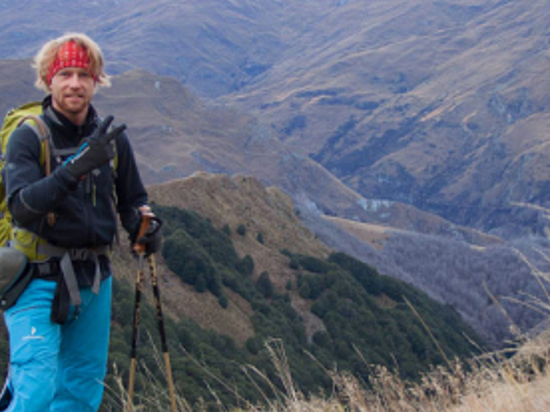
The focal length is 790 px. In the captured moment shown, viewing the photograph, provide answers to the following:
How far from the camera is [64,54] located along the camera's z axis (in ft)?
12.8

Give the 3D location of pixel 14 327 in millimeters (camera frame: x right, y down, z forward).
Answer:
(-1193, 558, 3661)

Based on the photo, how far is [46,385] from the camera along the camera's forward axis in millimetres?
3541

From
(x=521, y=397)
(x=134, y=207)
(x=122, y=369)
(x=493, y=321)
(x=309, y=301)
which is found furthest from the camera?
(x=493, y=321)

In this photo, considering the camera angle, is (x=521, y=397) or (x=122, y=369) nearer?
(x=521, y=397)

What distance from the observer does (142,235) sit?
13.8ft

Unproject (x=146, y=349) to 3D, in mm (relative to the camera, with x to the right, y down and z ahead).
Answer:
(-4762, 5330, 29456)

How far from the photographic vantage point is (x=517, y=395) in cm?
327

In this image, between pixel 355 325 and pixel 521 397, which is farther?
pixel 355 325

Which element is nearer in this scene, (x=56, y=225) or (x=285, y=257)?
(x=56, y=225)

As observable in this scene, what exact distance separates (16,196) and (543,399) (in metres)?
2.44

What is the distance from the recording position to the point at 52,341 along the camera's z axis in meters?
3.66

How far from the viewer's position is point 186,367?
26.3 meters

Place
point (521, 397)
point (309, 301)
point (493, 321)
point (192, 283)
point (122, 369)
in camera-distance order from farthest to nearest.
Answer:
point (493, 321) → point (309, 301) → point (192, 283) → point (122, 369) → point (521, 397)

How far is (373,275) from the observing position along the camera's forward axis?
6155 centimetres

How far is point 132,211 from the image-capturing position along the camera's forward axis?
13.9 feet

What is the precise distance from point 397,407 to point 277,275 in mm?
52937

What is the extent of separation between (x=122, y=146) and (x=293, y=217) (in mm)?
67002

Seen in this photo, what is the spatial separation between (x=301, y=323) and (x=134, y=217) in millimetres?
46589

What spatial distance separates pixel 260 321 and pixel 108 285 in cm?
4322

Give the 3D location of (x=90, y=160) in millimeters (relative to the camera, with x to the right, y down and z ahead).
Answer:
(-813, -203, 3501)

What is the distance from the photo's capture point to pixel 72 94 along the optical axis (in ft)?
12.6

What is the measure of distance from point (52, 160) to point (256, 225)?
5907cm
